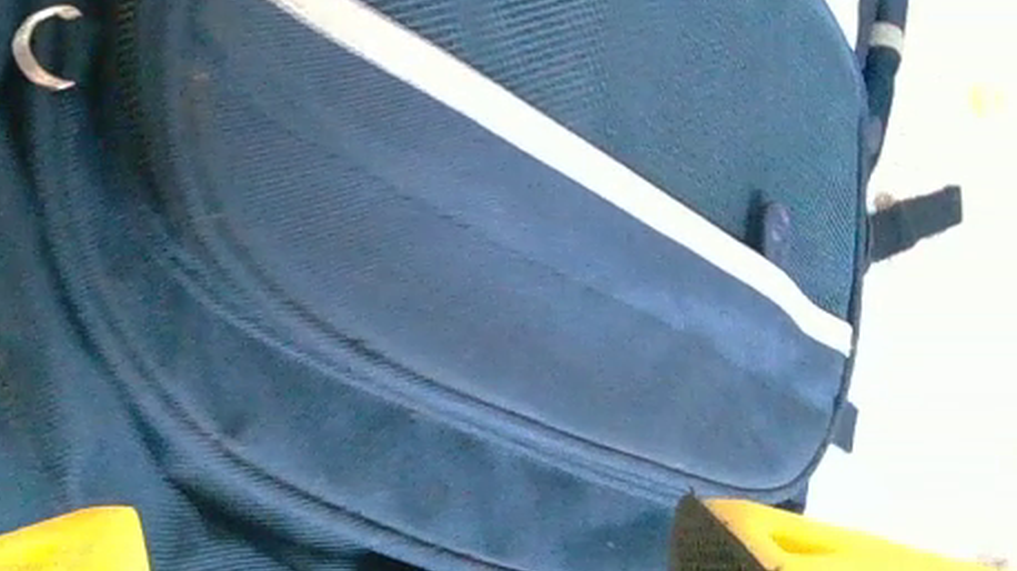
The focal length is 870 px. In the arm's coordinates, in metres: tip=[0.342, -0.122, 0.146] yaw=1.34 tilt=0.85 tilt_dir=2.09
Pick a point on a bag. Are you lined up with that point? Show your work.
Bag: pixel (349, 123)
Going straight down, the gripper lands at: (160, 461)
Gap right in the image ≈ 0.028 m
Gap up in the image ≈ 0.057 m
Image right, in the arm's axes = (cos(yaw), sin(yaw)) = (cos(1.34), sin(1.34)) = (0.229, 0.973)
Image up, in the arm's axes = (-sin(yaw), cos(yaw)) = (-0.973, 0.229)
Move = gap right × image right + gap up × image up = 0.028 × (0.229, 0.973) + 0.057 × (-0.973, 0.229) = (-0.049, 0.040) m
Target = tip + move = (0.342, -0.122) + (-0.049, 0.040) = (0.293, -0.082) m
Distance to move = √((-0.049)² + 0.040²) = 0.063 m
Lined up (within 0.02 m)? 0.063 ≥ 0.02, so no
